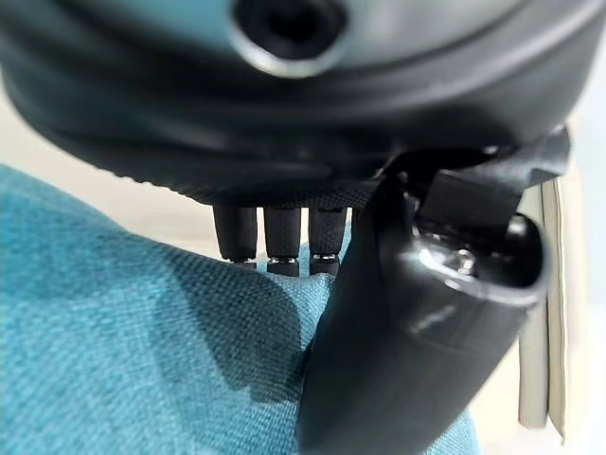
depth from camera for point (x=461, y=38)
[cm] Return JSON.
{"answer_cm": 4.9}

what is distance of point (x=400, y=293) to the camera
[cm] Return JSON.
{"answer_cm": 7.0}

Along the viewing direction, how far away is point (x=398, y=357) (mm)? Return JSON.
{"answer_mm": 78}

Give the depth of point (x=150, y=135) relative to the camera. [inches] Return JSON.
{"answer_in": 2.5}

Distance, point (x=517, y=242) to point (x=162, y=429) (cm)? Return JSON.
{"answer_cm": 10.7}

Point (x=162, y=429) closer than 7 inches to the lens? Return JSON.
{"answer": true}

